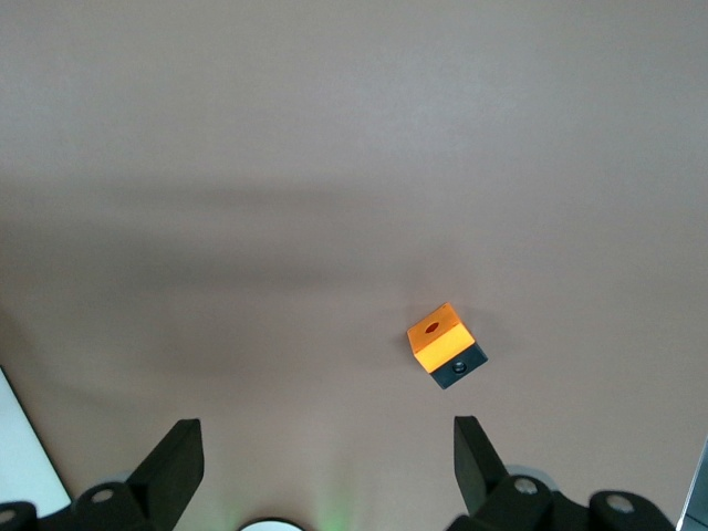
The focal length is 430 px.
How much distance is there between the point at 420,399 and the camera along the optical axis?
63.8 cm

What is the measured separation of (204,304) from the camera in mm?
592

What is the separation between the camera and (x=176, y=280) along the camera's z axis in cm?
58.2

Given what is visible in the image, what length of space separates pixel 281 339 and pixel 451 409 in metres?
0.277

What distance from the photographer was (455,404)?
2.099 ft

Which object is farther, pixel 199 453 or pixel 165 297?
pixel 165 297

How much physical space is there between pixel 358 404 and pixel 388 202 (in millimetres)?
302

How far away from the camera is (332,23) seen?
0.496m

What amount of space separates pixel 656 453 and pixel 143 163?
865mm

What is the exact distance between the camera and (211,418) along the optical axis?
0.643 meters

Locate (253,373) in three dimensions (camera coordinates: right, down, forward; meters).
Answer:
(-0.150, 0.154, 0.623)

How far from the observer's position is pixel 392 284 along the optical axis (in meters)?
0.587

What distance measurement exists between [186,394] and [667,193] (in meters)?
0.722

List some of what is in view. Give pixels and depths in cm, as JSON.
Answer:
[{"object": "orange cube", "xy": [445, 344], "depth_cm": 53.2}]

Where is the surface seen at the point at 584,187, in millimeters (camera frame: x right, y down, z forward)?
(296, -104, 552)

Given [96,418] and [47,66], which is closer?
[47,66]

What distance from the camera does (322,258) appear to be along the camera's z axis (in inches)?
22.66

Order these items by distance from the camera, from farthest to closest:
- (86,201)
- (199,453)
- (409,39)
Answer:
(86,201)
(409,39)
(199,453)
